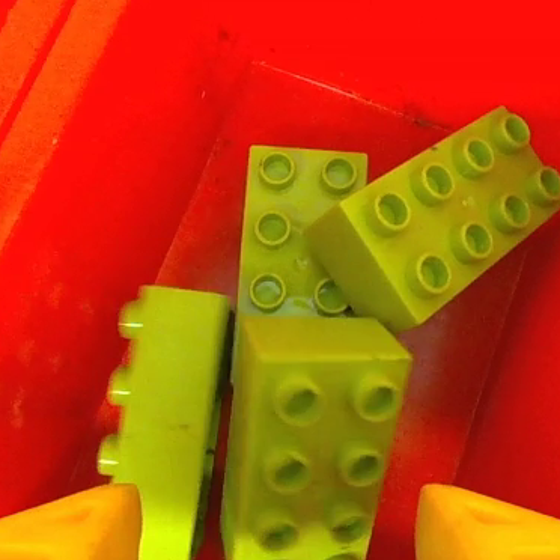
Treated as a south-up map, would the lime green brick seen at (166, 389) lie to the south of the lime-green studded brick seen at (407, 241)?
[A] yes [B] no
B

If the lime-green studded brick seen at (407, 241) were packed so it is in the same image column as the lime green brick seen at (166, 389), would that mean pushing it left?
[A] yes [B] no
A

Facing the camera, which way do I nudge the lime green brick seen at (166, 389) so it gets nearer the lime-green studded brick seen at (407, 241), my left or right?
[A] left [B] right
A

